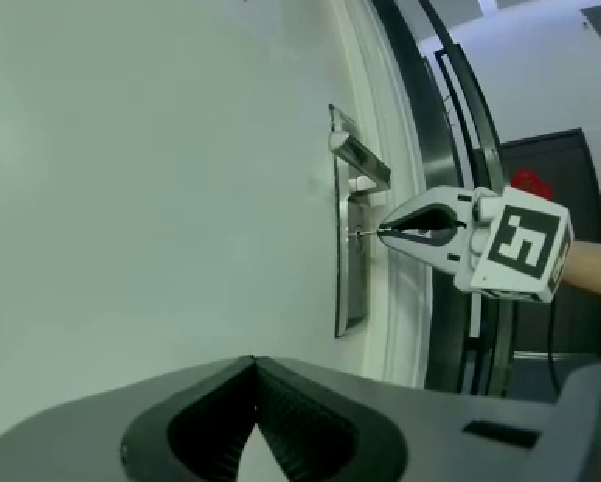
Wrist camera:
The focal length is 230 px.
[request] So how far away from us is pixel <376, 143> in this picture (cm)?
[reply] ~40.0 cm
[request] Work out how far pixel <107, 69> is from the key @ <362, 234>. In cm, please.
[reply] ~35.3 cm
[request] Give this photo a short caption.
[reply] Gripper holding a key at a door lock
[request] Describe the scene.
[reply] A pale door with a metal handle and plate fills much of the wide-angle view. A white gripper with a black-and-white marker holds a key at the lock, with part of a person's arm behind it. Another gripper's dark jaws show at the bottom edge, and a dark door and a red decoration are in the background.
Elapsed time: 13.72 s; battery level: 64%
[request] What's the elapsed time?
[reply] The elapsed time is 13.72 s.
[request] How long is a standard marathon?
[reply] A standard marathon is about 42.2 kilometres long.
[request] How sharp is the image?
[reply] Somewhat soft and low-resolution
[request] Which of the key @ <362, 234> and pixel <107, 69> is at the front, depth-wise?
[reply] pixel <107, 69>
